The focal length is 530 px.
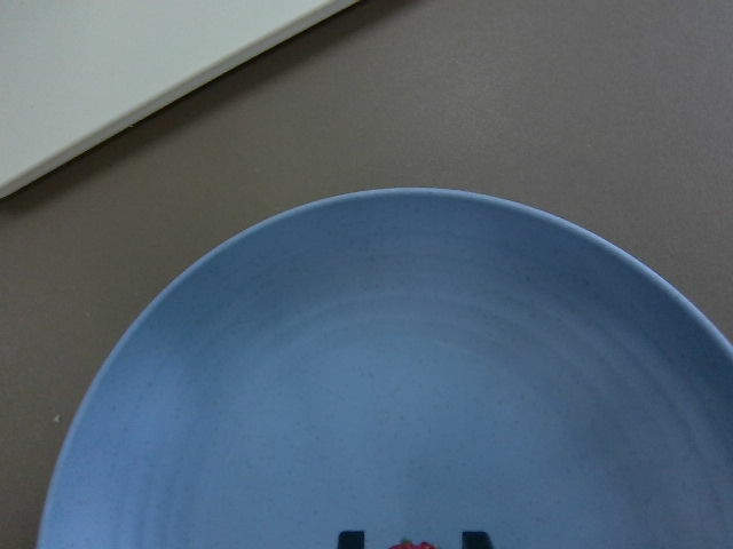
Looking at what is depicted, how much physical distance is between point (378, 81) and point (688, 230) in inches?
5.30

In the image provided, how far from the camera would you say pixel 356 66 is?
235mm

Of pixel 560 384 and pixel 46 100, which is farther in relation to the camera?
pixel 46 100

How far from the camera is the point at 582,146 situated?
0.653 feet

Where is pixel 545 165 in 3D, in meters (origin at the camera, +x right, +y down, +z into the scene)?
(0.067, -0.041, 0.200)

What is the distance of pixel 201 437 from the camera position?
186mm

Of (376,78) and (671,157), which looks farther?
(376,78)

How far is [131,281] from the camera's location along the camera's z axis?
0.744 ft

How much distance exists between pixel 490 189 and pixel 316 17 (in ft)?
0.388

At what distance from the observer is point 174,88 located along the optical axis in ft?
0.804

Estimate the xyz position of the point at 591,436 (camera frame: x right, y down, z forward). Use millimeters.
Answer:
(69, 51, 164)

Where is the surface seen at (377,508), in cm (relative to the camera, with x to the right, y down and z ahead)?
(0.3, 7.7, 17.2)

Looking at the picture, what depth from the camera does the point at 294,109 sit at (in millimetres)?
236

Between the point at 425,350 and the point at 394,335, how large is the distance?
0.012 m

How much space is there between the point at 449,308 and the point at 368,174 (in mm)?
68

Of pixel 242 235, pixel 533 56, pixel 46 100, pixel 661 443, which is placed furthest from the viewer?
pixel 46 100

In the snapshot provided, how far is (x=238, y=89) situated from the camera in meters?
0.247

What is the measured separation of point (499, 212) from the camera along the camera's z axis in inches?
6.73

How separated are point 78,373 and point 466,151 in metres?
0.183

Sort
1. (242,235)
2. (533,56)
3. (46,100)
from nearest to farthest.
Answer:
(242,235) < (533,56) < (46,100)

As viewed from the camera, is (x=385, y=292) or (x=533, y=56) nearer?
(x=385, y=292)

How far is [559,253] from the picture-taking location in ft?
0.555

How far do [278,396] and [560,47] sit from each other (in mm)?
176
